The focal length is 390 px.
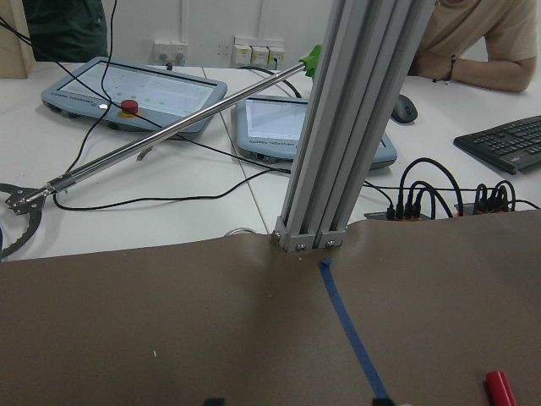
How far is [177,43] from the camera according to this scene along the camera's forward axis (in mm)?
2086

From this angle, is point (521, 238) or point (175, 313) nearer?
point (175, 313)

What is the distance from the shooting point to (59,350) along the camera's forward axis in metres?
0.285

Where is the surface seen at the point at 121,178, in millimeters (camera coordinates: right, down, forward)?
(-231, -40, 608)

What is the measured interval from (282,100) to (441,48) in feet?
2.154

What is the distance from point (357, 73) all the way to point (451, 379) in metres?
0.255

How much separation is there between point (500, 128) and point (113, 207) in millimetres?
880

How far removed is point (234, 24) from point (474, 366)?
84.24 inches

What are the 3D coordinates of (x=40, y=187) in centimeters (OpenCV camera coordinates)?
(-33.2, -2.5, 56.4)

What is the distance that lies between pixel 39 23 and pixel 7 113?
1.609 feet

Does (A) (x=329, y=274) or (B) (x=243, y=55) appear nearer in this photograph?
(A) (x=329, y=274)

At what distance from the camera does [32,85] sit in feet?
2.566

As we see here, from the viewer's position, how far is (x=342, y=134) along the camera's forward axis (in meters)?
0.313

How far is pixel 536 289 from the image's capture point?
16.28 inches

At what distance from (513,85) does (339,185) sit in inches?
44.01

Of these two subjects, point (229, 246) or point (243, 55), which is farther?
point (243, 55)

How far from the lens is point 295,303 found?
0.351 meters

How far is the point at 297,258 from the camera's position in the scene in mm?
388

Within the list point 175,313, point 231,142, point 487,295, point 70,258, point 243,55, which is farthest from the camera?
point 243,55

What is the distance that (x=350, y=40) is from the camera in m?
0.265

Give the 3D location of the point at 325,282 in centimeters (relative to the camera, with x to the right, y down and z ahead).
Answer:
(5.2, 7.4, 37.3)

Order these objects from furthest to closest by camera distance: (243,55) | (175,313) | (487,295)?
1. (243,55)
2. (487,295)
3. (175,313)

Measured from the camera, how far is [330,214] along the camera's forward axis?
37.5 cm
